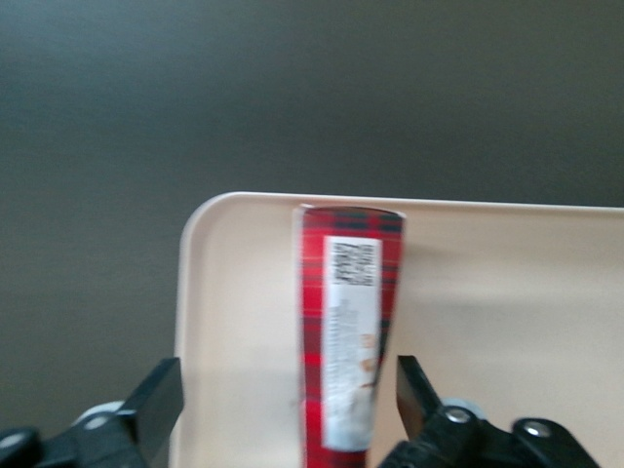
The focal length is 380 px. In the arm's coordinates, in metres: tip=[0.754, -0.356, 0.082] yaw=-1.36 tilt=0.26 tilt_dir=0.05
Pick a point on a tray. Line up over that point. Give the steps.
Tray: pixel (487, 292)
Spot straight below the gripper: (289, 334)
Error right in the picture ≈ 0.127 m
Error up in the picture ≈ 0.024 m
Picture right, in the arm's axes = (cos(yaw), sin(yaw)) = (cos(-1.36), sin(-1.36)) = (0.209, -0.978)
Picture up, in the arm's axes = (-sin(yaw), cos(yaw)) = (0.978, 0.209)
Move = error right · picture right + error up · picture up = 0.127 · (0.209, -0.978) + 0.024 · (0.978, 0.209) = (0.050, -0.119) m
Goal = tip + move = (0.754, -0.356) + (0.050, -0.119) = (0.804, -0.475) m
Distance to move = √(0.050² + (-0.119)²) = 0.129 m
Lined up before moving (within 0.02 m)? 0.129 ≥ 0.02, so no
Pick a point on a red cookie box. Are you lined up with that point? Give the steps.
Red cookie box: pixel (346, 331)
Spot straight below the gripper: (289, 334)
Error right in the picture ≈ 0.022 m
Error up in the picture ≈ 0.017 m
Picture right, in the arm's axes = (cos(yaw), sin(yaw)) = (cos(-1.36), sin(-1.36)) = (0.209, -0.978)
Picture up, in the arm's axes = (-sin(yaw), cos(yaw)) = (0.978, 0.209)
Move = error right · picture right + error up · picture up = 0.022 · (0.209, -0.978) + 0.017 · (0.978, 0.209) = (0.021, -0.018) m
Goal = tip + move = (0.754, -0.356) + (0.021, -0.018) = (0.775, -0.374) m
Distance to move = √(0.021² + (-0.018)²) = 0.028 m
Lined up (within 0.02 m)? 0.028 ≥ 0.02, so no
